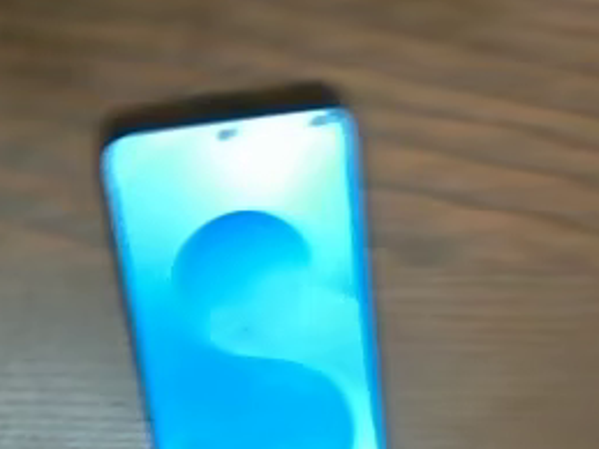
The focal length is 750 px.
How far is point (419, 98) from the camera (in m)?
0.233
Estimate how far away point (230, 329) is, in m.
0.231
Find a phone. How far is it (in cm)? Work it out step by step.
Position in the image: (230, 167)
Endpoints: (137, 364), (374, 322)
Apparent size = √((374 - 137)² + (364 - 322)²) = 241 px
Real size ≈ 7.5 cm
Distance = focal length × real size / apparent size = 750 × 7.5 / 241 = 23.3 cm
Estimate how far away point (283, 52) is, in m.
0.222
